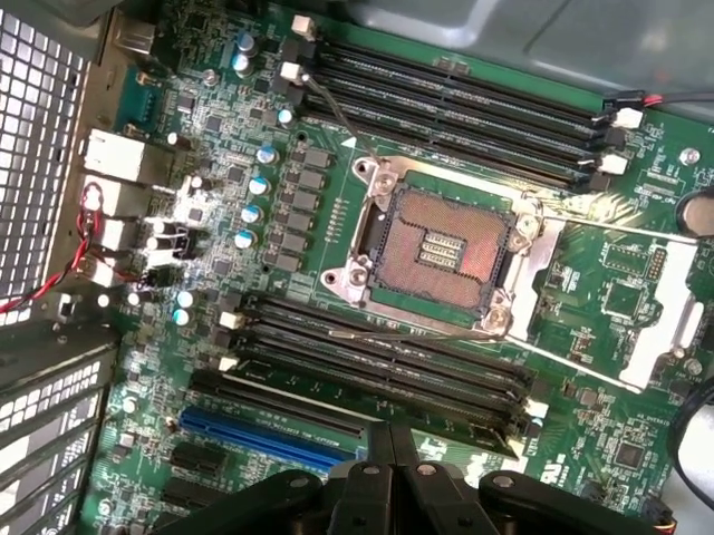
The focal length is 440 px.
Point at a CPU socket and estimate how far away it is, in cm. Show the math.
Position in the image: (437, 262)
Edge pixels: (357, 226), (534, 277)
Apparent size = √((534 − 357)² + (277 − 226)²) = 184 px
Real size ≈ 8.6 cm
Distance from the camera = focal length × real size ÷ apparent size = 440 × 8.6 ÷ 184 = 20.6 cm
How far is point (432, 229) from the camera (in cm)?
21.1
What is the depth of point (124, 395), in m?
0.23
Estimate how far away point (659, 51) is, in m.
0.16
